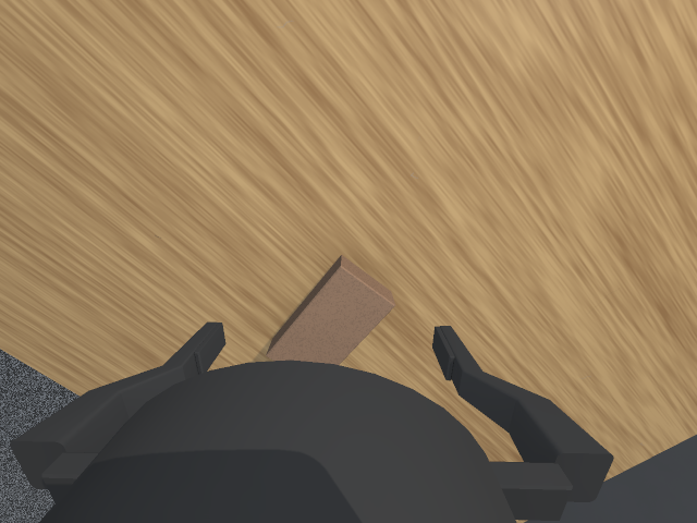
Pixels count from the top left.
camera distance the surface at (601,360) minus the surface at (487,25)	0.076 m
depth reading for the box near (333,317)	0.187 m
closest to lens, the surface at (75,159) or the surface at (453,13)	the surface at (453,13)
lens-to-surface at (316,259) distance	0.197 m
